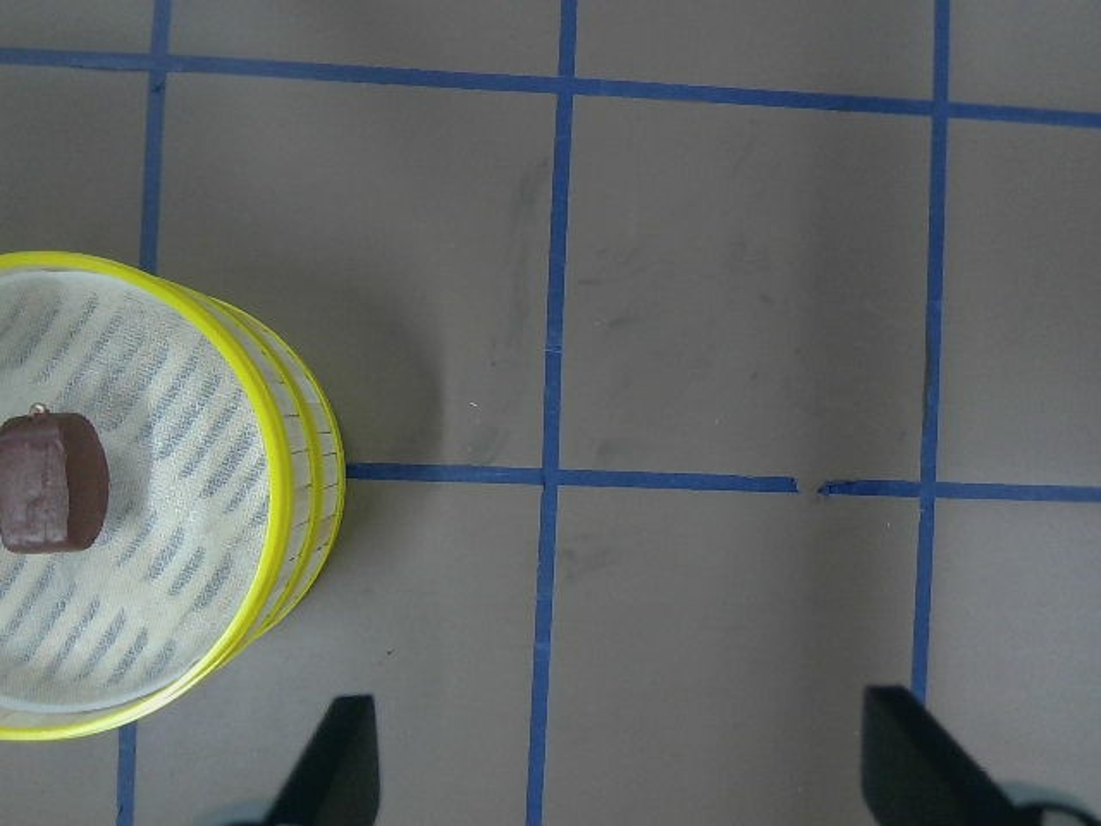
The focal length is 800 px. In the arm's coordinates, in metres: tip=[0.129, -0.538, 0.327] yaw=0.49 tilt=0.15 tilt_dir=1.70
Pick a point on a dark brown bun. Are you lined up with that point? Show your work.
Dark brown bun: at (49, 482)
Going straight down, the gripper lands at: (548, 534)
Offset right in the picture ≈ -0.222 m
Offset up in the picture ≈ 0.040 m
Picture right, in the arm's axes = (cos(yaw), sin(yaw)) = (cos(0.49), sin(0.49)) = (0.882, 0.471)
Picture up, in the arm's axes = (-sin(yaw), cos(yaw)) = (-0.471, 0.882)
Move = offset right × picture right + offset up × picture up = -0.222 × (0.882, 0.471) + 0.040 × (-0.471, 0.882) = (-0.215, -0.069) m
Target = tip + move = (0.129, -0.538) + (-0.215, -0.069) = (-0.086, -0.607) m
Length of the move = √((-0.215)² + (-0.069)²) = 0.226 m
Lined up (within 0.02 m)? 0.226 ≥ 0.02, so no
